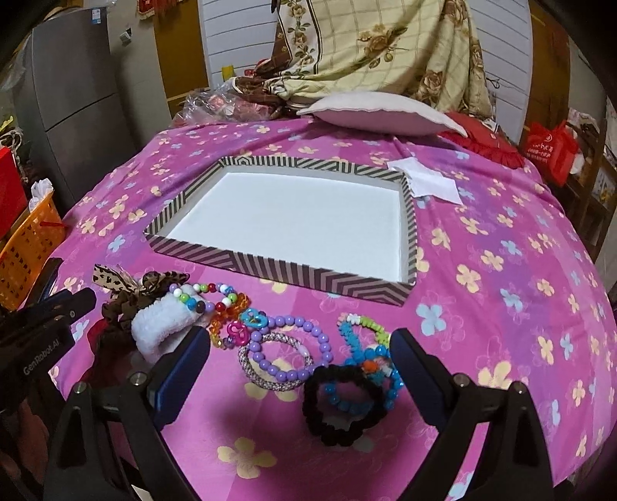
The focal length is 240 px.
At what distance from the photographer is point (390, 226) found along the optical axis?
29.9 cm

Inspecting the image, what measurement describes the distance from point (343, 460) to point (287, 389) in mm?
77

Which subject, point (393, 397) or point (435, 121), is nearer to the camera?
point (393, 397)

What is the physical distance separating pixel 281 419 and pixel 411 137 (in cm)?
70.0

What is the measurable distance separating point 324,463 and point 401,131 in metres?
0.681

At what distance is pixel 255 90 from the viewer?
0.784 m

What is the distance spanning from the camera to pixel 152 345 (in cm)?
16.8

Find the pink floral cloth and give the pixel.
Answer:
[501,270]

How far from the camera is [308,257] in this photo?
0.890 ft

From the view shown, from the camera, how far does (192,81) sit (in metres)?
0.969

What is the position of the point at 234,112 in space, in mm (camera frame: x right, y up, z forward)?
(-258, 621, 799)

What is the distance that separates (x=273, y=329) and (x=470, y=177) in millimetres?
540

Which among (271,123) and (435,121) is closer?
(435,121)

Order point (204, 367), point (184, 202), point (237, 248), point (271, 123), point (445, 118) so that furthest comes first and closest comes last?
point (271, 123) → point (445, 118) → point (184, 202) → point (237, 248) → point (204, 367)

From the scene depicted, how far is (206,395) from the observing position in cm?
17.2

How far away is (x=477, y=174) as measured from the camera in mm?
421

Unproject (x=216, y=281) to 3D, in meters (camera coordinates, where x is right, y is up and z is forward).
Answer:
(-0.092, -0.020, 0.258)

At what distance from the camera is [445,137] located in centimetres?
57.1
